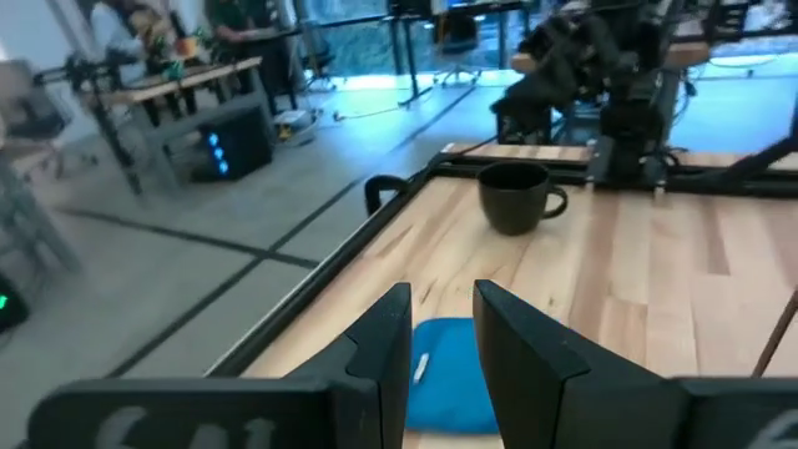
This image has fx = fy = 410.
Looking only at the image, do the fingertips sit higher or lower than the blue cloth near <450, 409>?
higher
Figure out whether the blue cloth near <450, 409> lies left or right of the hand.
right
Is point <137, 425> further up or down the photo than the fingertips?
down
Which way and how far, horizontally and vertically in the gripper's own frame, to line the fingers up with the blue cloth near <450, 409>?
34 mm right and 233 mm down
